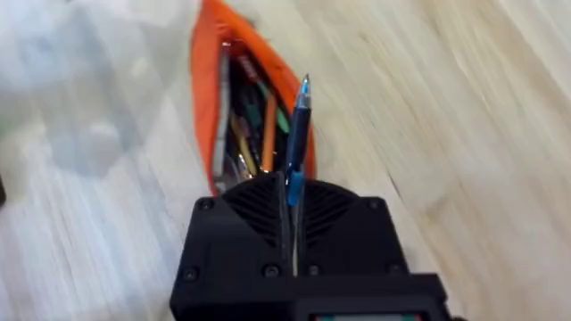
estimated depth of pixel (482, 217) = 343 mm
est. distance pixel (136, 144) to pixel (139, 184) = 44 mm
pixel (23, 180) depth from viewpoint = 348 mm
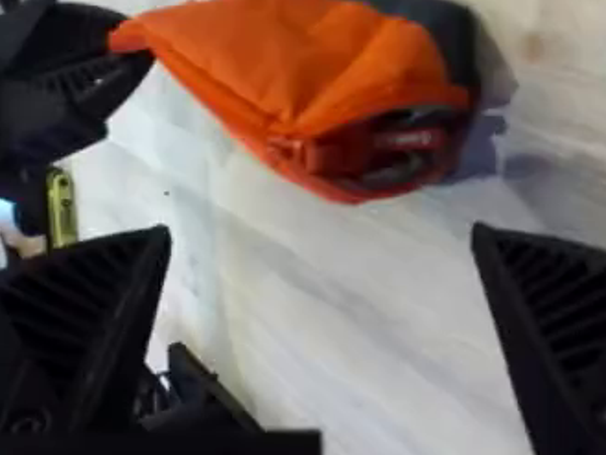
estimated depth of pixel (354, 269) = 372 mm
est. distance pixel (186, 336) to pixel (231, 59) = 373 mm
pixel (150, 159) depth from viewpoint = 604 mm
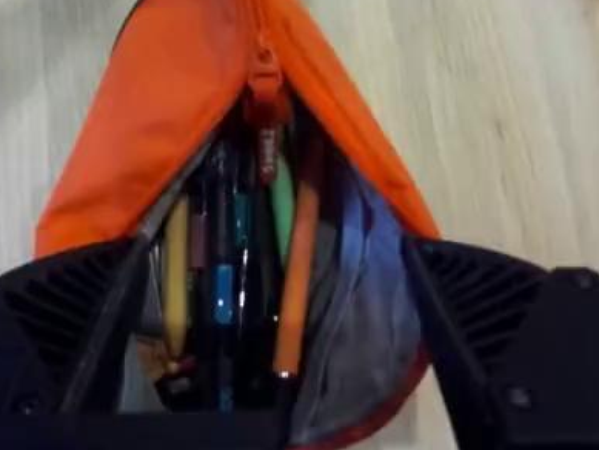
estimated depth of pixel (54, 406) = 126 mm
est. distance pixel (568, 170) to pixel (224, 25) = 221 mm
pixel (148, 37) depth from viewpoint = 221 mm
